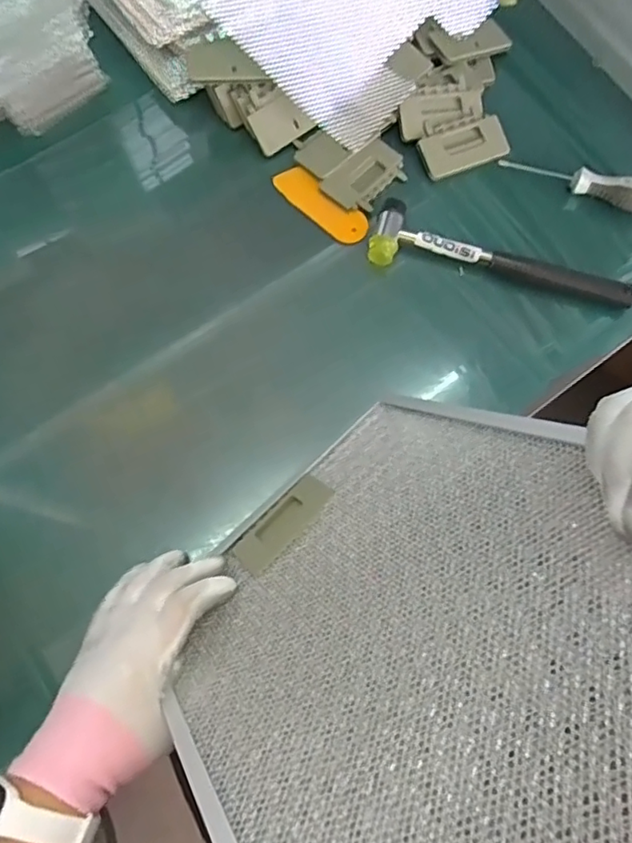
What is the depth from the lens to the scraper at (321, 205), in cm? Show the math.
Edge pixels: (278, 174), (364, 238)
Physical span parallel to the image plane ~ 10.6 cm
Span in pixels = sqrt((364 - 278)**2 + (238 - 174)**2) = 107 px
Focal length ~ 570 px
Distance = focal length * physical span / span in pixels = 570 * 10.6 / 107 = 56.5 cm
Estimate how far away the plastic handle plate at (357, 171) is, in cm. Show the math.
Edge pixels: (337, 204), (395, 150)
Physical span parallel to the image plane ~ 7.7 cm
Span in pixels = sqrt((395 - 337)**2 + (204 - 150)**2) = 79 px
Distance = focal length * physical span / span in pixels = 570 * 7.7 / 79 = 55.6 cm
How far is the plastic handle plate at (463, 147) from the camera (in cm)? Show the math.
Edge pixels: (422, 162), (504, 133)
Physical span parallel to the image plane ~ 8.7 cm
Span in pixels = sqrt((504 - 422)**2 + (162 - 133)**2) = 87 px
Distance = focal length * physical span / span in pixels = 570 * 8.7 / 87 = 57.0 cm
